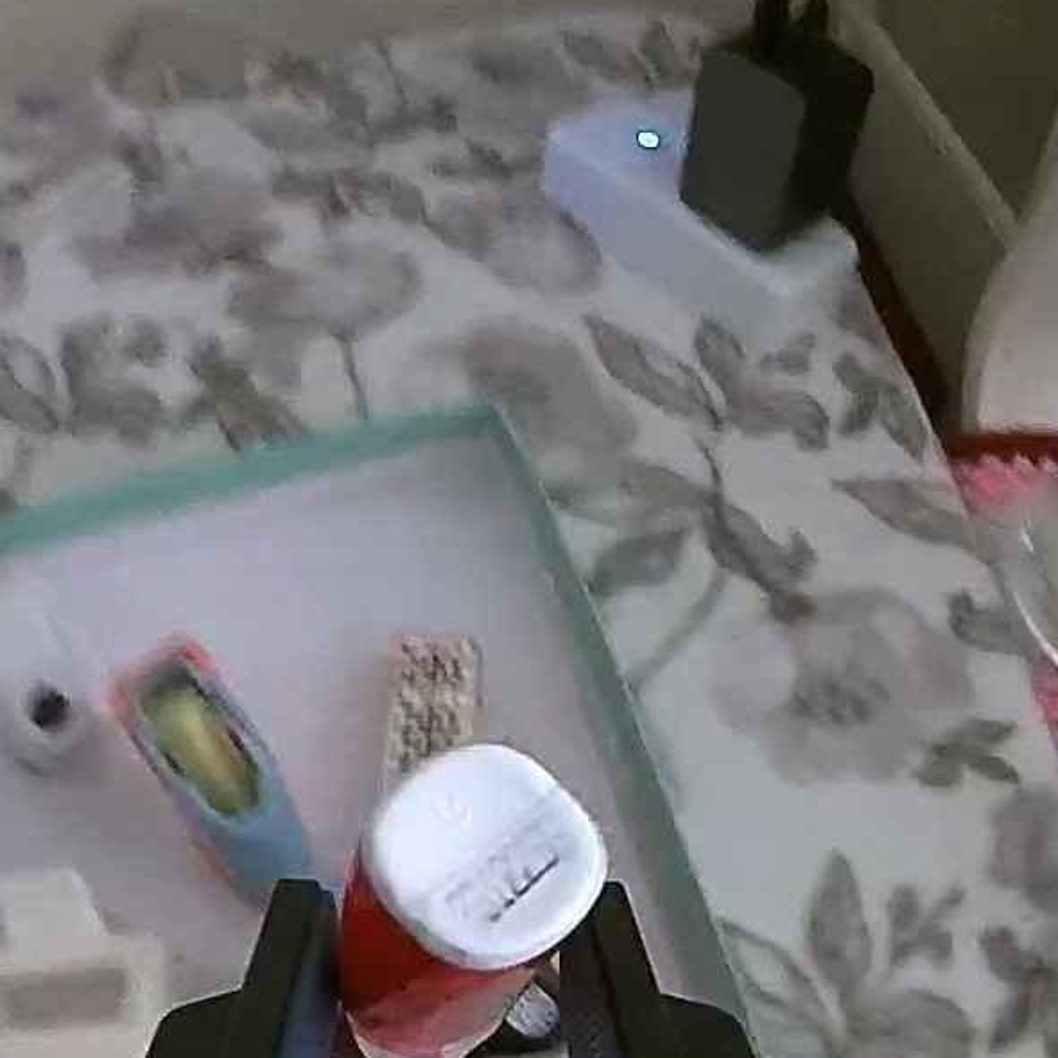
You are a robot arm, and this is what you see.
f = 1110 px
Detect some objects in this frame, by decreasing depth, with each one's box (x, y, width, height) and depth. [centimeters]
white plastic part: [542, 90, 315, 260], 36.2 cm
black power adapter: [680, 11, 195, 242], 29.0 cm

